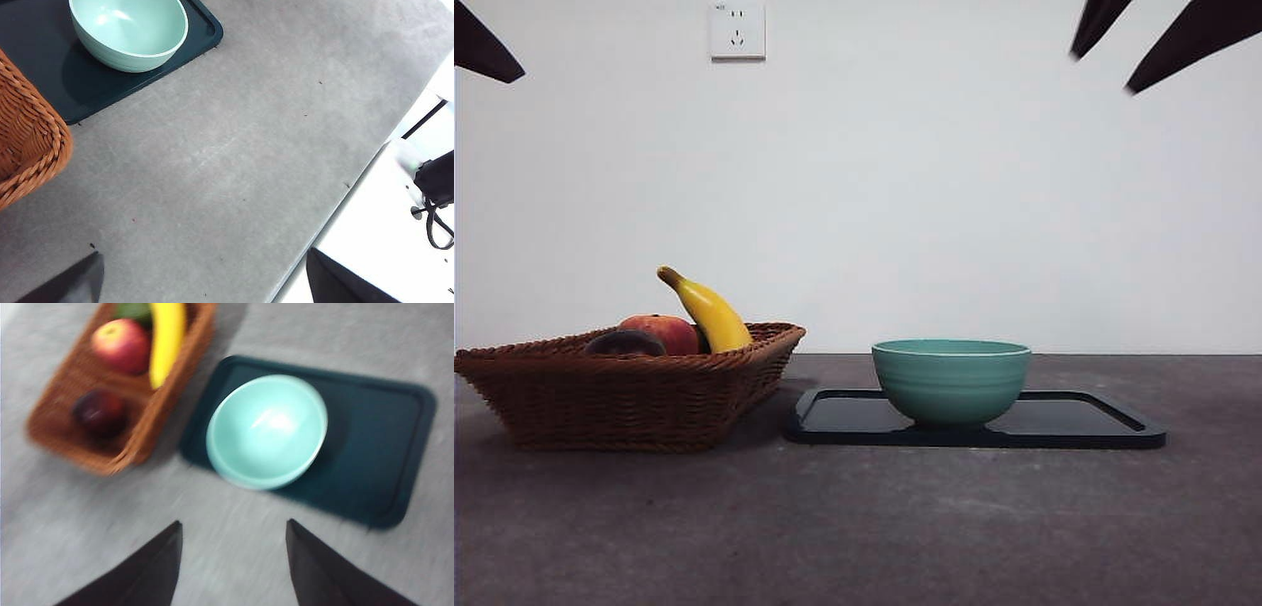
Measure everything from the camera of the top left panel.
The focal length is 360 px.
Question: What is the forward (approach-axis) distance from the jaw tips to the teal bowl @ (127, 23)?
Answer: 0.358 m.

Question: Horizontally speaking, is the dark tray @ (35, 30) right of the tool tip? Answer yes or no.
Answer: No.

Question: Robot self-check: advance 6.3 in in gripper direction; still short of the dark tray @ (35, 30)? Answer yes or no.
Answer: Yes.

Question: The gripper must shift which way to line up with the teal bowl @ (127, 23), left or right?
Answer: Left.

